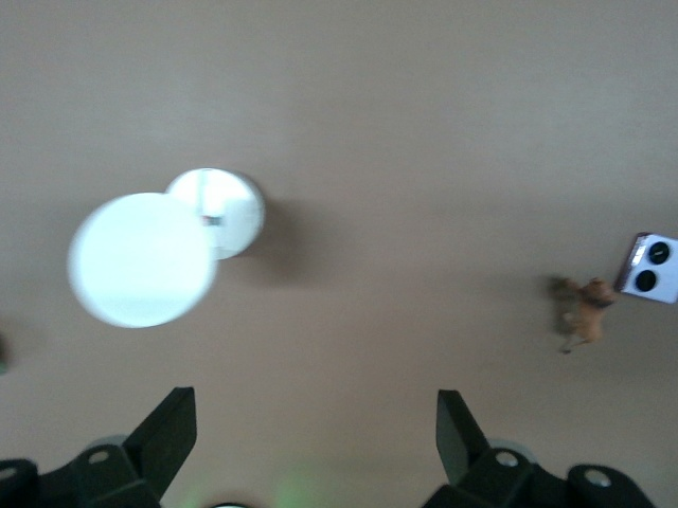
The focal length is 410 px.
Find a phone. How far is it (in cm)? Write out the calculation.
Position in the image: (649, 267)
Endpoints: (645, 297), (659, 235)
Apparent span = √((659 - 645)² + (297 - 235)²) = 64 px
True span ≈ 8.6 cm
Depth = focal length × true span / apparent span = 410 × 8.6 / 64 = 55.1 cm
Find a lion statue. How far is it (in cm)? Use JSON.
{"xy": [587, 313], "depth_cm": 52.8}
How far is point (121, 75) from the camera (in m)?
0.51
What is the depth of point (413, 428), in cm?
62.8
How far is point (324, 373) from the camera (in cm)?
60.9
